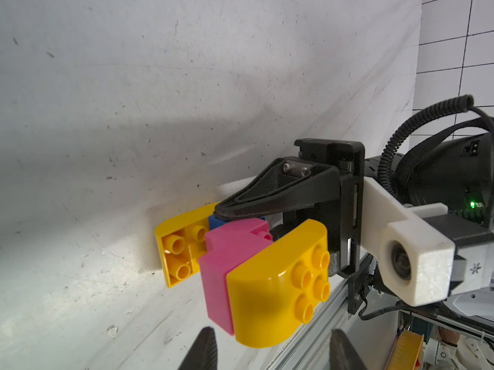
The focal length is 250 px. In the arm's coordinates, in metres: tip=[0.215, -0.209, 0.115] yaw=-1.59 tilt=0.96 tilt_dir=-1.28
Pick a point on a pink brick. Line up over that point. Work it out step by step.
Pink brick: at (240, 238)
Going straight down, the gripper lands at: (253, 327)
Offset right in the image ≈ 0.024 m (as if seen from straight overhead; perspective puts the point's pixel left of the landing spot)
Offset up in the image ≈ 0.021 m
Image right, in the arm's axes = (cos(yaw), sin(yaw)) = (cos(-1.59), sin(-1.59)) = (-0.019, -1.000)
Image up, in the arm's axes = (-sin(yaw), cos(yaw)) = (1.000, -0.019)
Move = offset right × image right + offset up × image up = 0.024 × (-0.019, -1.000) + 0.021 × (1.000, -0.019) = (0.021, -0.024) m
New position = tip + move = (0.215, -0.209) + (0.021, -0.024) = (0.236, -0.233) m
Distance to move = √(0.021² + (-0.024)²) = 0.032 m
Lined up before moving (within 0.02 m)? 0.032 ≥ 0.02, so no
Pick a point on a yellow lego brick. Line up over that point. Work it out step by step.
Yellow lego brick: at (278, 285)
Going straight down, the gripper lands at: (253, 327)
Offset right in the image ≈ 0.008 m
Offset up in the image ≈ 0.016 m
Image right, in the arm's axes = (cos(yaw), sin(yaw)) = (cos(-1.59), sin(-1.59)) = (-0.019, -1.000)
Image up, in the arm's axes = (-sin(yaw), cos(yaw)) = (1.000, -0.019)
Move = offset right × image right + offset up × image up = 0.008 × (-0.019, -1.000) + 0.016 × (1.000, -0.019) = (0.016, -0.008) m
New position = tip + move = (0.215, -0.209) + (0.016, -0.008) = (0.231, -0.217) m
Distance to move = √(0.016² + (-0.008)²) = 0.018 m
Lined up before moving (within 0.02 m)? 0.018 < 0.02, so yes
